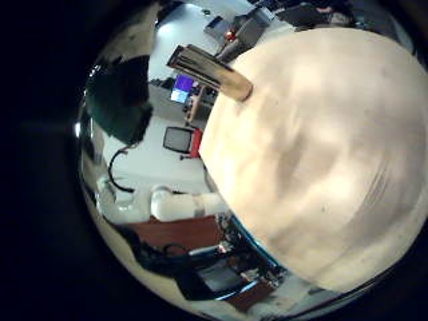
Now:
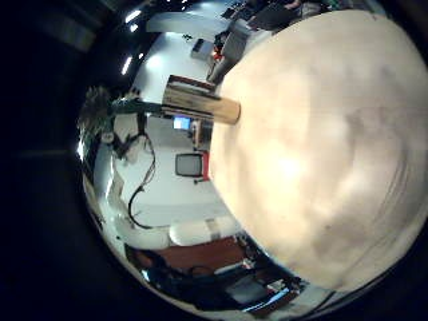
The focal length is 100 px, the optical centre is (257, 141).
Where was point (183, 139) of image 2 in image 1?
[177, 112]
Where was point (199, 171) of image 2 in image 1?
[187, 148]
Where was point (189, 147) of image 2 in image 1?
[181, 121]
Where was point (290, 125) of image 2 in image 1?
[301, 112]
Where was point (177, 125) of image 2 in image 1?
[174, 96]
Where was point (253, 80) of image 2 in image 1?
[270, 66]
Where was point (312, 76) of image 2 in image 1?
[329, 76]
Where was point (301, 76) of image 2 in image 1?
[319, 74]
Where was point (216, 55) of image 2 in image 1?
[230, 35]
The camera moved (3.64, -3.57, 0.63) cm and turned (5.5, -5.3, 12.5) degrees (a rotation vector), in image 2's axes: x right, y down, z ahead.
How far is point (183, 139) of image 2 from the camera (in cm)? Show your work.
In image 1: (177, 112)
Lens distortion: too large to triangulate
Depth: about 217.3 cm
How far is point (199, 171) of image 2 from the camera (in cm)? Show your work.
In image 1: (187, 148)
Lens distortion: too large to triangulate
Depth: about 177.3 cm
